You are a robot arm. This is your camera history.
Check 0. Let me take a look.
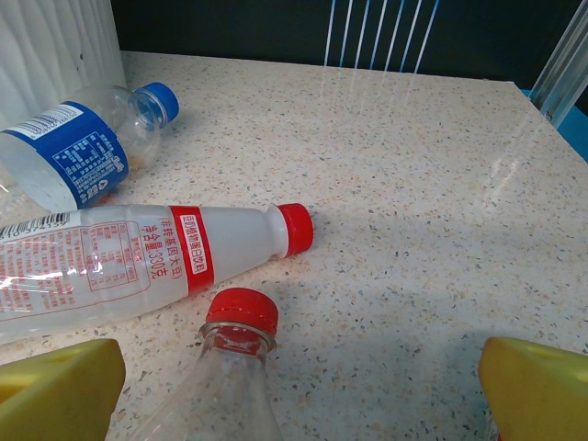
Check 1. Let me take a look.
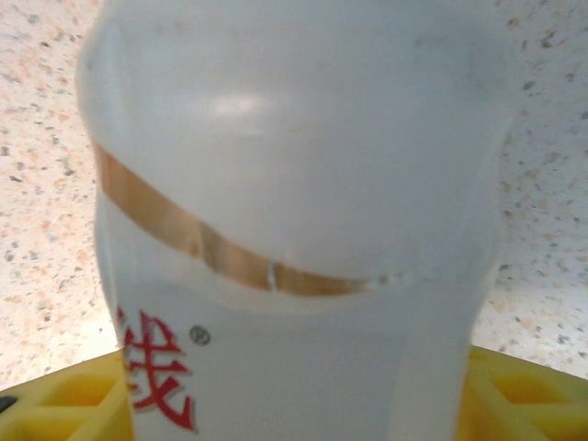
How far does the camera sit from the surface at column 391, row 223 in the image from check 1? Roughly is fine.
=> roughly 12 cm
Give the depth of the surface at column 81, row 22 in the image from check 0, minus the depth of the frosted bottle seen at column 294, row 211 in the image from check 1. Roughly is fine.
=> 10 cm
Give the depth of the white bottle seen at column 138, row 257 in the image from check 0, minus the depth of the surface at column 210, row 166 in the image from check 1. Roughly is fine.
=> 4 cm
